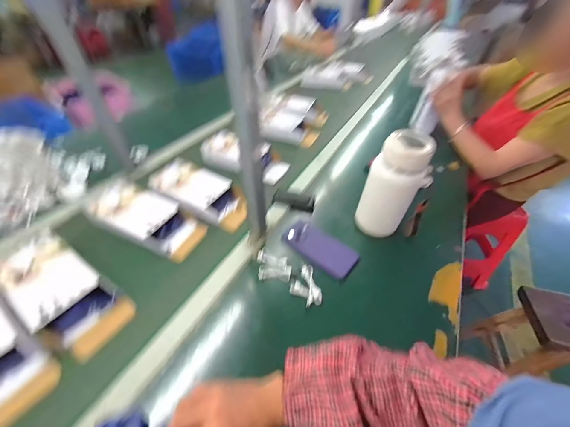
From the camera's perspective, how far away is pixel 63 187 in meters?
0.62

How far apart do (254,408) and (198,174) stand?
49.6 cm

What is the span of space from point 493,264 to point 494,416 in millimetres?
1278

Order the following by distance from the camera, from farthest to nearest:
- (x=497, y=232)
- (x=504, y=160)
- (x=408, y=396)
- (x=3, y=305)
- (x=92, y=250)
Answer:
(x=497, y=232) > (x=504, y=160) > (x=92, y=250) > (x=3, y=305) > (x=408, y=396)

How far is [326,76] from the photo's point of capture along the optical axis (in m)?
1.25

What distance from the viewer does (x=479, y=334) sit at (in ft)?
2.94

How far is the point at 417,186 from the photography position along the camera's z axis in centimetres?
46.3

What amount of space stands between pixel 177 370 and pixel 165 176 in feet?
2.58

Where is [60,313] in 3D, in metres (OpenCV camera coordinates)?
(-0.353, 0.157, 0.382)

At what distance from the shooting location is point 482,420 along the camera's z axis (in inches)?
8.15

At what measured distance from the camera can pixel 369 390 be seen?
31.8cm

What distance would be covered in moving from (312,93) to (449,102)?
632 mm

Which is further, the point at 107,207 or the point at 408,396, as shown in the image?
the point at 107,207

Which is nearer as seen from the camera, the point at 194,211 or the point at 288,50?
the point at 194,211

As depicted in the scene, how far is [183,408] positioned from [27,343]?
0.26 meters

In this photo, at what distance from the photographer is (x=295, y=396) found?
1.025 ft

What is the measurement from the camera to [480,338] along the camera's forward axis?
89.8 centimetres

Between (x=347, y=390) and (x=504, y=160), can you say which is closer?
(x=347, y=390)

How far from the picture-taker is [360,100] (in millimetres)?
1254

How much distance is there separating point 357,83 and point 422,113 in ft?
1.49

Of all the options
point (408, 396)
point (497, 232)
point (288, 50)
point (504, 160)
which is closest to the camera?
point (408, 396)

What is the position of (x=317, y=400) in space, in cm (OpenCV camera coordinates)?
(4.1, 23.7, 30.8)

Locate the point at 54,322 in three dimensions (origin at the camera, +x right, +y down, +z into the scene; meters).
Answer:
(-0.359, 0.171, 0.380)
